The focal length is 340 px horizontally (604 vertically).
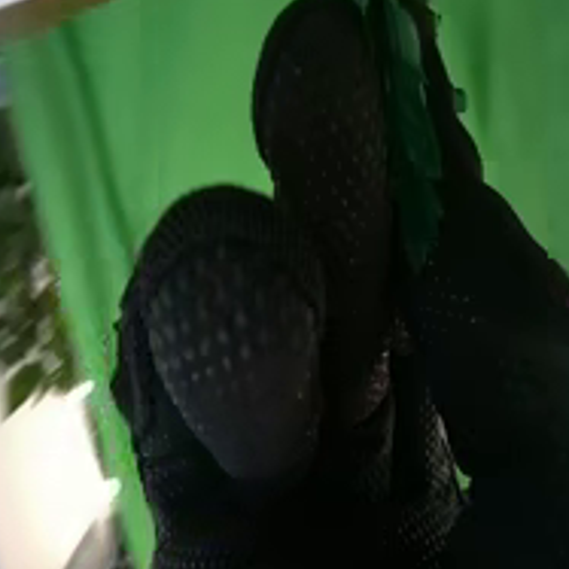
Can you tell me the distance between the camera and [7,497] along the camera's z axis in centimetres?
252.5

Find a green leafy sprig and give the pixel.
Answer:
[409,135]

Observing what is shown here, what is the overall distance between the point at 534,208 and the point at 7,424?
3.216 metres

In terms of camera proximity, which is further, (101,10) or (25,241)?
(25,241)

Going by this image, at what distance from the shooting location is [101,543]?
3.246 m

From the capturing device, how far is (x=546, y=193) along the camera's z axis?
1126 mm

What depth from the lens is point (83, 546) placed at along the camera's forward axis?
3077 millimetres

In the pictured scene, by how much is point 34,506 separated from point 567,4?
11.634ft

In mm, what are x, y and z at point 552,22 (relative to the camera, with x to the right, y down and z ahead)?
(853, -469, 1045)

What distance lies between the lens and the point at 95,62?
4.078ft

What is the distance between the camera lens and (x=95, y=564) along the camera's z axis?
316.1cm

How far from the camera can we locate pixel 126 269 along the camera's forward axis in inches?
51.28

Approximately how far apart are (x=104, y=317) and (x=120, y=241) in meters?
0.177

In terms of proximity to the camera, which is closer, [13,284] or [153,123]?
[153,123]

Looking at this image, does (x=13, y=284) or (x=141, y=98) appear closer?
(x=141, y=98)

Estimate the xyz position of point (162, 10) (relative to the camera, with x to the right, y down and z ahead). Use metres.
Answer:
(-0.403, -0.513, 1.189)

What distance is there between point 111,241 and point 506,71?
1.425 metres

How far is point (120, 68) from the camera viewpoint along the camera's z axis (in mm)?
1232
